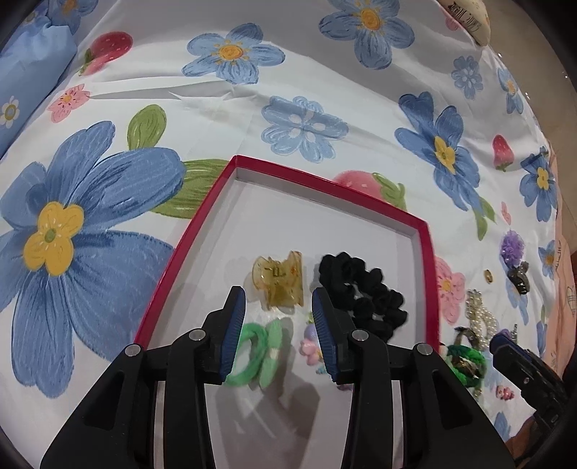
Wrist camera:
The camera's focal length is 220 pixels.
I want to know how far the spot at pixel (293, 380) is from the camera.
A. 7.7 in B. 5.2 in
B. 5.2 in
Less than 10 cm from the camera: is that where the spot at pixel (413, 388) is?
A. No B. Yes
B. Yes
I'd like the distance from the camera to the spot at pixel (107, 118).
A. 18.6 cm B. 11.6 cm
A. 18.6 cm
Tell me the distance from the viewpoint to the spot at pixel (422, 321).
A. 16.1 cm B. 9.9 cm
A. 16.1 cm
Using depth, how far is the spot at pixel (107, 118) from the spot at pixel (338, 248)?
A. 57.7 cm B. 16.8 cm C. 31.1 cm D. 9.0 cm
C. 31.1 cm
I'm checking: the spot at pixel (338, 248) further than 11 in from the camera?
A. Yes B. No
B. No
